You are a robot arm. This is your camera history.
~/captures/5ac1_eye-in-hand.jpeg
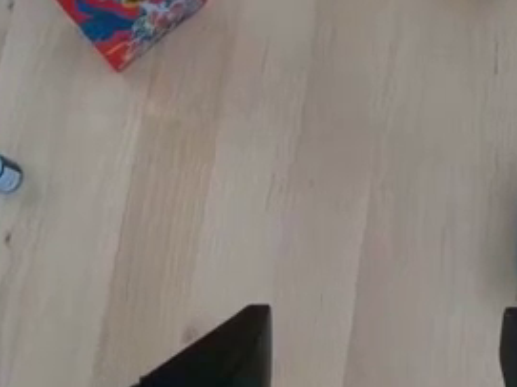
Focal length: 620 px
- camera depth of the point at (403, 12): 38.5 cm.
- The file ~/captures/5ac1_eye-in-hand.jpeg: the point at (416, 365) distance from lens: 34.0 cm.
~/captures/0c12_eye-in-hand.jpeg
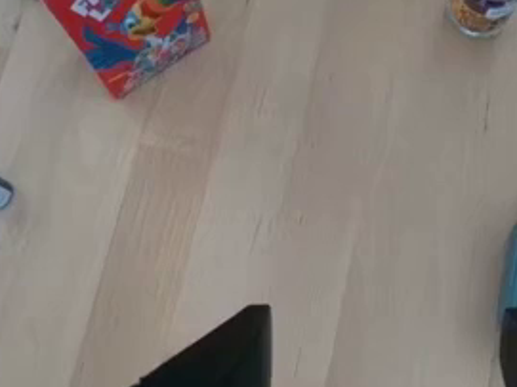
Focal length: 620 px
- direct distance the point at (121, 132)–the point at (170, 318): 11.9 cm.
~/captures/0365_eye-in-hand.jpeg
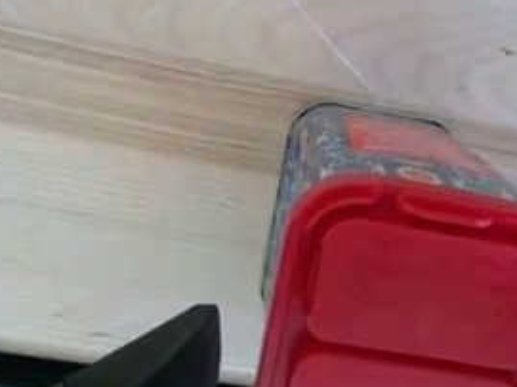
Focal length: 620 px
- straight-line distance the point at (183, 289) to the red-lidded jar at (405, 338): 10.0 cm.
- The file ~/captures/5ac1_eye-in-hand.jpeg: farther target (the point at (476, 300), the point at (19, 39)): The point at (19, 39).
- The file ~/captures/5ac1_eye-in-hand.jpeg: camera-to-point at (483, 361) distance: 33.6 cm.
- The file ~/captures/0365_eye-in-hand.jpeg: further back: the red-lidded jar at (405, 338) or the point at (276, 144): The point at (276, 144).
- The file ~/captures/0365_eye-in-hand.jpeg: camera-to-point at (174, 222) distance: 17.7 cm.
